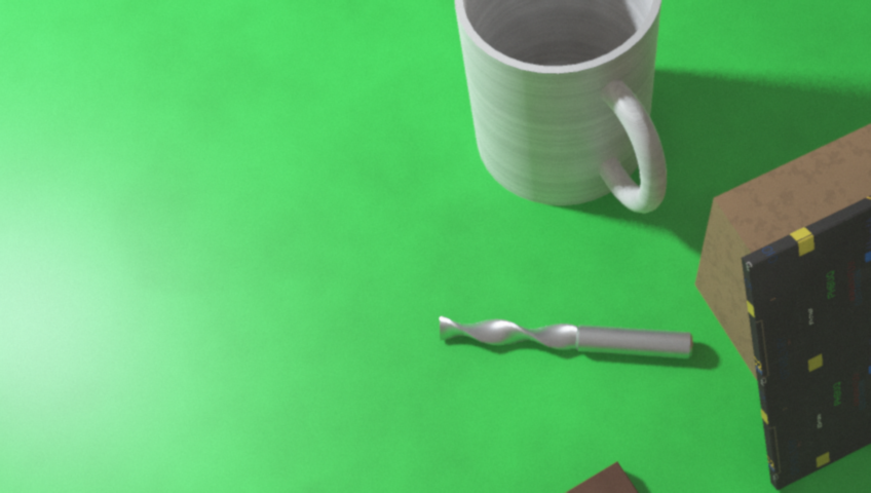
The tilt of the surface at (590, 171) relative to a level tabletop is 90 degrees.
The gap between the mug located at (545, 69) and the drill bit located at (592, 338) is 47 mm.
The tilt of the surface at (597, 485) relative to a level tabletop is 0 degrees.
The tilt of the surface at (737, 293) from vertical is 0 degrees.
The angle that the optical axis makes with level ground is 62 degrees.
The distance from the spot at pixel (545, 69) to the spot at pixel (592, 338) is 115 mm.
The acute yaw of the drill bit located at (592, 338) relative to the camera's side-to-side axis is 7 degrees.
